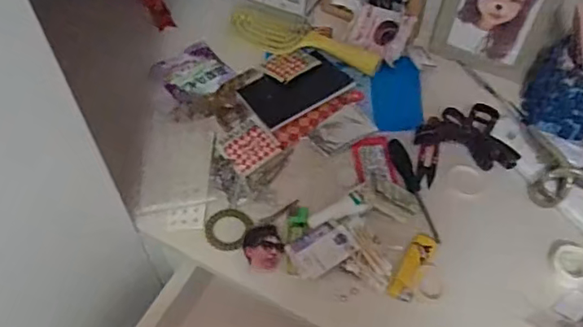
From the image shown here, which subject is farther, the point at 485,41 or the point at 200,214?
the point at 485,41

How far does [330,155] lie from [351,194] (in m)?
0.069

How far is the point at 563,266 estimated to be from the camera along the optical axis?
58.7 centimetres

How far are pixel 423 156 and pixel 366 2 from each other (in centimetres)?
23.6

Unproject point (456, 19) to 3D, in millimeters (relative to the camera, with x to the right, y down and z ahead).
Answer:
(216, -189, 731)

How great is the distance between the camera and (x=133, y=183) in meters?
0.644

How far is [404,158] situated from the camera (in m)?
0.668

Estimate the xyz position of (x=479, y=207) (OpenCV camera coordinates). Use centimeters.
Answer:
(21.6, 5.0, 64.0)

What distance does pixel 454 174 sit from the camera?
25.68 inches

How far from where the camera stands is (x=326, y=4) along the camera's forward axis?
2.690 ft

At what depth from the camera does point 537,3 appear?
2.189 ft

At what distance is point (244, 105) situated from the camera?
0.697m

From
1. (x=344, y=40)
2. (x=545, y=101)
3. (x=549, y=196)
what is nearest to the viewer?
(x=549, y=196)

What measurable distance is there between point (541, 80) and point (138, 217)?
0.501m

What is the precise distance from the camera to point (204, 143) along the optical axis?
26.57 inches

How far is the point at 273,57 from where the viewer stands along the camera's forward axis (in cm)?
75.4

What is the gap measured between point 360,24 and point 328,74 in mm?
88

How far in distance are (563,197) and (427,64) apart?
241 mm

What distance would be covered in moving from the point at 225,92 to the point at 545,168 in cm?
39.5

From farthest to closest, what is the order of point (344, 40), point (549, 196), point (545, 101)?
point (344, 40), point (545, 101), point (549, 196)

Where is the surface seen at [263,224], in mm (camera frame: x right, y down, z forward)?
(-31, 67, 614)

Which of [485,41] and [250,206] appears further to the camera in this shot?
[485,41]
